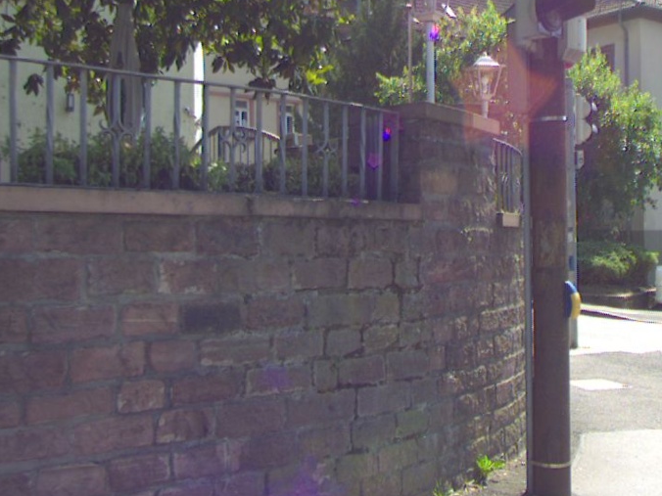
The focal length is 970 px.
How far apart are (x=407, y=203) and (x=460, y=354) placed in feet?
3.01

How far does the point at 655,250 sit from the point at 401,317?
949 inches

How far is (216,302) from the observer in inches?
154

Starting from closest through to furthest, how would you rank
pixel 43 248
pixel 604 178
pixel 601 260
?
pixel 43 248
pixel 601 260
pixel 604 178

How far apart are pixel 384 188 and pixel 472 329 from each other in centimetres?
102

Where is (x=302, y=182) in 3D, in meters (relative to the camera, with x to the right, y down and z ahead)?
(-0.13, -0.29, 4.47)

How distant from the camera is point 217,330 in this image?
396 centimetres

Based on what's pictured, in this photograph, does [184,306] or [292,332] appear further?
[292,332]

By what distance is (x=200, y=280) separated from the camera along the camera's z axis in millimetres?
3891

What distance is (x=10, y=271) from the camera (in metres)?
3.39

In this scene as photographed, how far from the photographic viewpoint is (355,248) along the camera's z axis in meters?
4.48

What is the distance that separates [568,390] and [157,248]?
5782 millimetres

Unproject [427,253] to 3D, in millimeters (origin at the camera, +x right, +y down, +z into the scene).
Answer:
(488, 26, 4935)

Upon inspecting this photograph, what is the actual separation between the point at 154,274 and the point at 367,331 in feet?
3.89

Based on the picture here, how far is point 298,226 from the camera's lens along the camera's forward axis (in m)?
4.24

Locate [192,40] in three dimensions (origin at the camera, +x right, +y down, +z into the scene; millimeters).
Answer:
(-1326, -1914, 9301)

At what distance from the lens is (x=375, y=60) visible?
31.4 metres

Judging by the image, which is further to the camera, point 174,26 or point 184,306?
point 174,26

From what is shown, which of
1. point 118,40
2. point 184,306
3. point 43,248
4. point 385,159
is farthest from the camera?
point 118,40

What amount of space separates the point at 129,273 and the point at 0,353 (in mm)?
570

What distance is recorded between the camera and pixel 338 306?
4.38m

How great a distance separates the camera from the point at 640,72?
33.1 meters

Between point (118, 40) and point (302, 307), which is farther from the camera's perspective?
point (118, 40)
